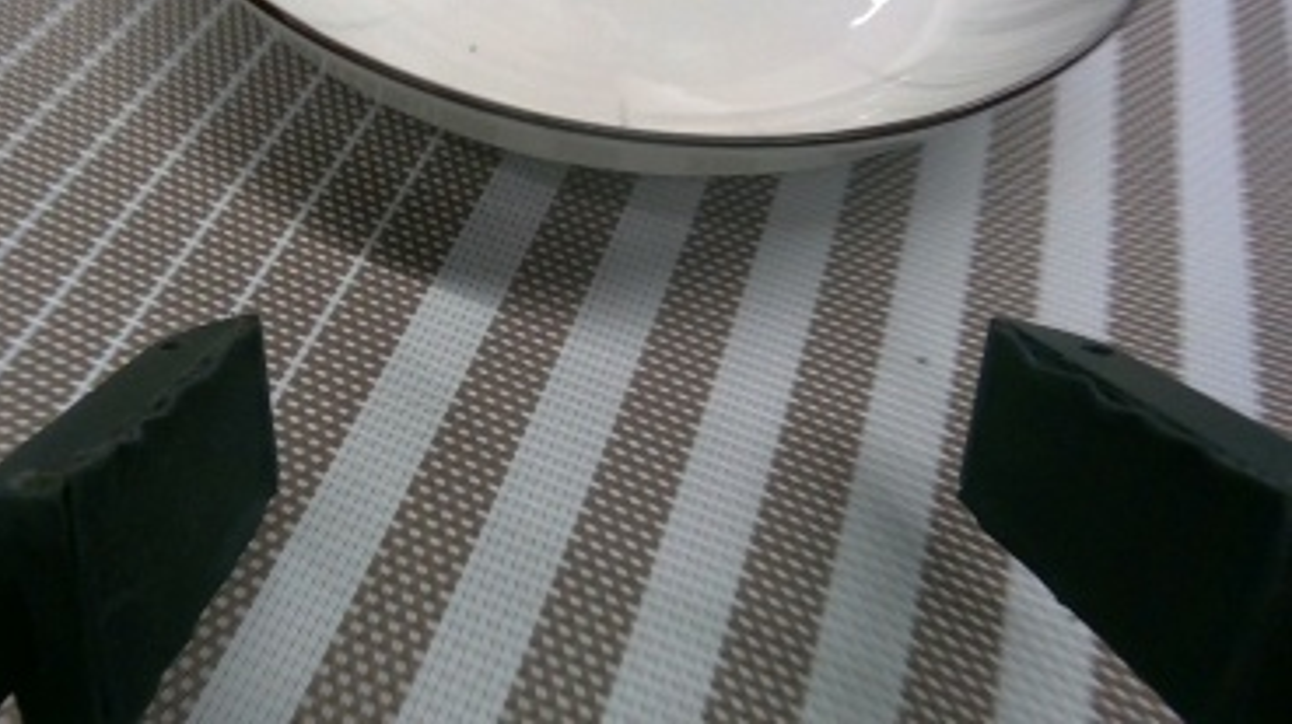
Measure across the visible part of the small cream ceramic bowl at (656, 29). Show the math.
True size ~ 11.4 cm
Edges: (285, 29), (1111, 29)
Size in the image = 1111 - 285 = 826 px
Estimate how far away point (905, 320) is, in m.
0.119
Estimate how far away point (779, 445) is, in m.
0.108
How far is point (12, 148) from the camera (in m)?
0.125
